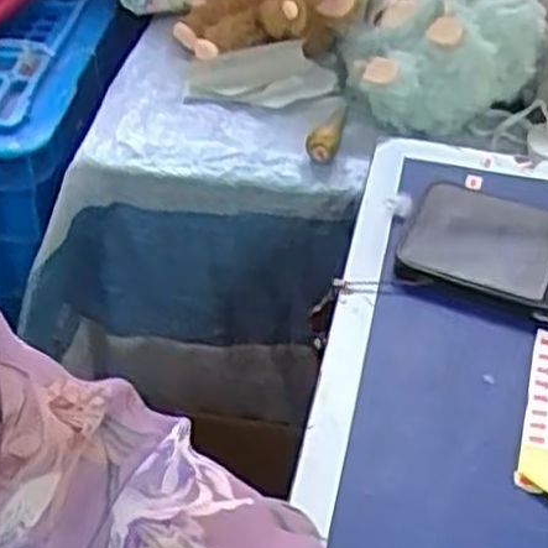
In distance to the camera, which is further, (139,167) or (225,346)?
(225,346)

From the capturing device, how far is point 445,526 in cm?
39.0

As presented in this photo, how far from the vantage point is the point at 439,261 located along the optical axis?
52.2cm

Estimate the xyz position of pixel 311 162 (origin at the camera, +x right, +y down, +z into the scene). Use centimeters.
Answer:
(2.4, -7.2, 59.5)

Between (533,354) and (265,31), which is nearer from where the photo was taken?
(533,354)

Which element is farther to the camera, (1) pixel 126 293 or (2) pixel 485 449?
(1) pixel 126 293

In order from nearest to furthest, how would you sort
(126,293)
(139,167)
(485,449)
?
(485,449) → (139,167) → (126,293)

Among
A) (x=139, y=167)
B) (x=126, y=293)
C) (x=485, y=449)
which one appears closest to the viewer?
(x=485, y=449)

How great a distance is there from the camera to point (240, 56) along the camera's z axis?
64.7 cm

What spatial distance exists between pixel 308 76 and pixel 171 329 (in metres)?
0.21

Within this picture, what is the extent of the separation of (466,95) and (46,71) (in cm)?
29.7

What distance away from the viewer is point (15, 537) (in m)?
0.30

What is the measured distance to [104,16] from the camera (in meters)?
0.74

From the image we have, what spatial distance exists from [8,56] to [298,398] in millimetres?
329

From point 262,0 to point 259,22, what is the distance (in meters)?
0.02

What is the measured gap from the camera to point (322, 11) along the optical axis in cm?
66.1

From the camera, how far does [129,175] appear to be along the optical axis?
0.59m

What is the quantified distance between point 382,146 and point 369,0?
0.500 ft

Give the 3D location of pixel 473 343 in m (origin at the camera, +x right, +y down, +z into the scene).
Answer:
(0.100, 0.035, 0.465)

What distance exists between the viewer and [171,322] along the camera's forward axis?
68.4cm

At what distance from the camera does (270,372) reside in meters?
0.69

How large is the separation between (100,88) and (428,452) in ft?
1.46

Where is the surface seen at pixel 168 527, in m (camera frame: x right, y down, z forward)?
(-0.035, 0.085, 0.312)
